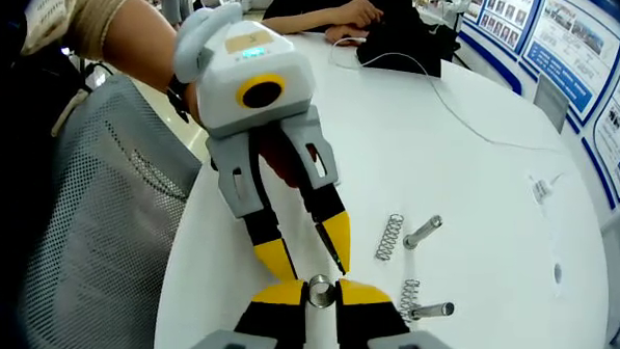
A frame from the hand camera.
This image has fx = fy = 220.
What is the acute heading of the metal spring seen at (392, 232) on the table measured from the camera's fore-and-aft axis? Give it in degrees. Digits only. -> 25
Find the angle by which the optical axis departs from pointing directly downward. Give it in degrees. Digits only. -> 36
